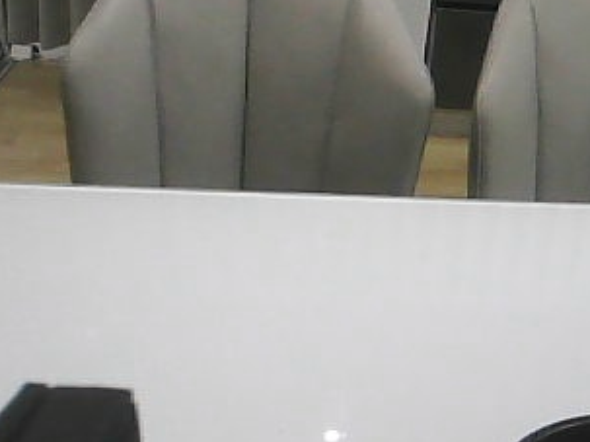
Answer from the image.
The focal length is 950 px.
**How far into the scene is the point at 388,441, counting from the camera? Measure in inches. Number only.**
22.2

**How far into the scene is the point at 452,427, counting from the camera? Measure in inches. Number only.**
22.8

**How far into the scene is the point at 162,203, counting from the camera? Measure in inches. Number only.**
34.2

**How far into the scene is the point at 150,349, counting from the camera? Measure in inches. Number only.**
25.5

